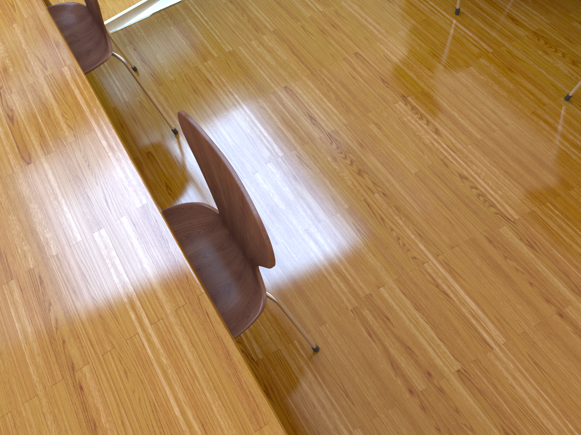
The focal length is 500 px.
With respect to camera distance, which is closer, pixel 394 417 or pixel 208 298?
pixel 208 298

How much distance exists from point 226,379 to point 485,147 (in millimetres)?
1250

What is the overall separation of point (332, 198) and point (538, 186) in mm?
649

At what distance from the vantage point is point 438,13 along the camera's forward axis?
2014mm

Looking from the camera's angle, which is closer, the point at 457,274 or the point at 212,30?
the point at 457,274

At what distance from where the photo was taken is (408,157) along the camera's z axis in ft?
5.60

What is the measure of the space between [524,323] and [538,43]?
109 centimetres

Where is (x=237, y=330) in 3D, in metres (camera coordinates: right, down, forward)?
(-0.11, 0.24, 1.08)

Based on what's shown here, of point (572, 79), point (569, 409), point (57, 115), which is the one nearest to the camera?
point (57, 115)

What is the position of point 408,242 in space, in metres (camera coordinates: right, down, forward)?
(0.36, 0.08, 1.56)

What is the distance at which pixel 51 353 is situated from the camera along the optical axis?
35.2 inches

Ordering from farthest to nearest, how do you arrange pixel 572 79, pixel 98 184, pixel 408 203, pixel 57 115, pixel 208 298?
pixel 572 79
pixel 408 203
pixel 57 115
pixel 98 184
pixel 208 298

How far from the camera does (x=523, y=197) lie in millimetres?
1581

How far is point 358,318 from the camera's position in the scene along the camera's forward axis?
147 cm

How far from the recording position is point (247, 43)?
6.80 feet

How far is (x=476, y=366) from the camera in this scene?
1.36 m

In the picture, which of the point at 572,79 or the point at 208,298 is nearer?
the point at 208,298

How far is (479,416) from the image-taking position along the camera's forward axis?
1.30m

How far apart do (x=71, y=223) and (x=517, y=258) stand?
122cm

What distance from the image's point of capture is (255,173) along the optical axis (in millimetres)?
1759

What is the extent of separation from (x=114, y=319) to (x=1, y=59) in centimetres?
83

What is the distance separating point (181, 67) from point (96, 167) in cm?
110

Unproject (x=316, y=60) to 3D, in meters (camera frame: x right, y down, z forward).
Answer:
(0.10, -0.62, 1.98)
